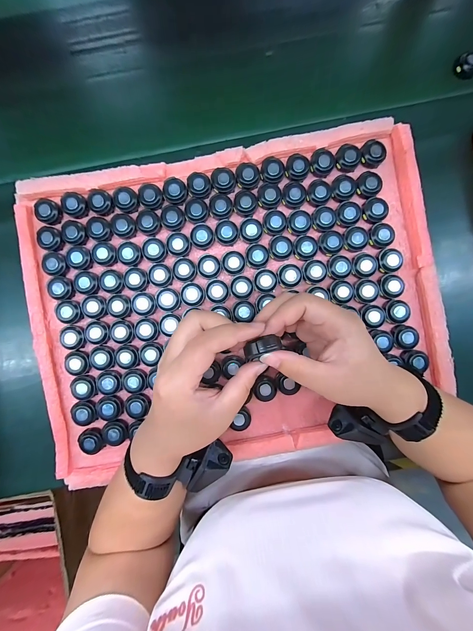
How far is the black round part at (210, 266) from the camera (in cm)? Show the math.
Edges: (209, 255), (209, 278)
True size: about 2.9 cm
Apparent size = 278 - 255 = 23 px
Focal length: about 250 px
Distance = focal length * true size / apparent size = 250 * 2.9 / 23 = 31.5 cm
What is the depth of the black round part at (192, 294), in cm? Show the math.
Edges: (180, 294), (204, 294)
True size: about 2.9 cm
Apparent size = 204 - 180 = 24 px
Distance = focal length * true size / apparent size = 250 * 2.9 / 24 = 30.2 cm
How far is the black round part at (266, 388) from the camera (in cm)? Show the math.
Edges: (264, 374), (264, 402)
True size: about 3.4 cm
Apparent size = 402 - 374 = 28 px
Distance = focal length * true size / apparent size = 250 * 3.4 / 28 = 30.4 cm
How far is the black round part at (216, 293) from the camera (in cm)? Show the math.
Edges: (217, 280), (217, 303)
True size: about 2.9 cm
Apparent size = 303 - 280 = 23 px
Distance = focal length * true size / apparent size = 250 * 2.9 / 23 = 31.5 cm
